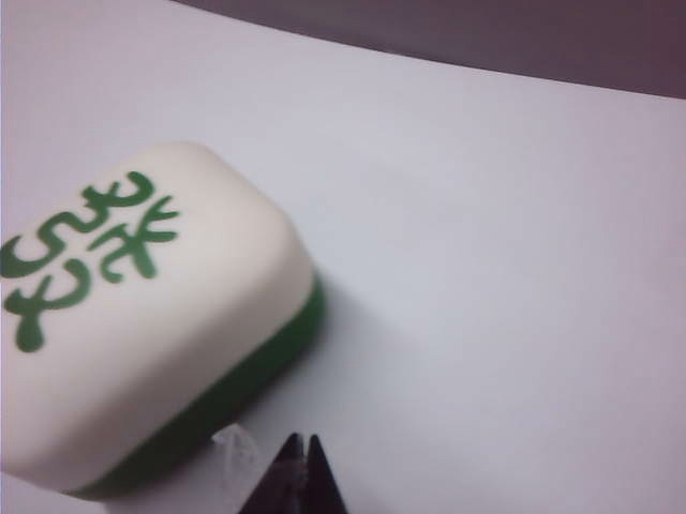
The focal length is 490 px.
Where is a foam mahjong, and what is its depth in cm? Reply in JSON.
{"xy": [129, 321], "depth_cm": 12.8}
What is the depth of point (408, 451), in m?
0.153
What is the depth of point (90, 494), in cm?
13.9
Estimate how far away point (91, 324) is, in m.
0.129
